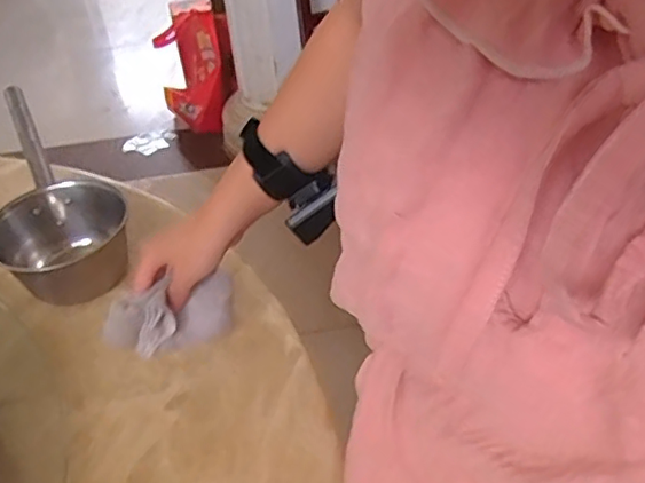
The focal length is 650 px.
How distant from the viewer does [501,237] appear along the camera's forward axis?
19.4cm

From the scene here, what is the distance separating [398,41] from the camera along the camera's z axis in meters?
0.210

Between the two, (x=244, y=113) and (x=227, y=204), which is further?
(x=244, y=113)

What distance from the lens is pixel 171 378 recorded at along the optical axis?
0.663 m

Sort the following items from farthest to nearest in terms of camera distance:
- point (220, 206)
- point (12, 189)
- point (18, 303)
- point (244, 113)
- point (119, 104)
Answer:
point (119, 104) → point (244, 113) → point (12, 189) → point (18, 303) → point (220, 206)

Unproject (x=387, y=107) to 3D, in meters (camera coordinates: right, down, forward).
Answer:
(0.022, -0.045, 0.216)

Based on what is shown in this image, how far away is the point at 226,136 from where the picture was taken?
2.276m

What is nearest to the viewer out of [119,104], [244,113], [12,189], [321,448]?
[321,448]

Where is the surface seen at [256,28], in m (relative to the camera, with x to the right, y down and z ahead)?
(-0.195, -0.628, 1.916)

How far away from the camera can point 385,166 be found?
0.730 ft

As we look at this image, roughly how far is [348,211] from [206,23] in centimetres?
219.3

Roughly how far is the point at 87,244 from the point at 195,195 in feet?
4.218

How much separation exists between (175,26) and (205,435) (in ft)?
6.387

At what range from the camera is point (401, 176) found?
216 millimetres

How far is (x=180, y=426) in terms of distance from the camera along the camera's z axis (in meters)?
0.622

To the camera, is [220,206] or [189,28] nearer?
[220,206]

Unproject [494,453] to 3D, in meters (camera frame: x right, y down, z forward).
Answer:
(0.064, 0.079, 0.237)

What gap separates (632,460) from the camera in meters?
0.176

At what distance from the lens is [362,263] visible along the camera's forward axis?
0.250m

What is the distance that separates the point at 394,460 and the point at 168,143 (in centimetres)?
211.2

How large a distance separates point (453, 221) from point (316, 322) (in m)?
1.419

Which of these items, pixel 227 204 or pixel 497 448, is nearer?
pixel 497 448

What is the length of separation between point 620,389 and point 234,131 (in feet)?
7.146
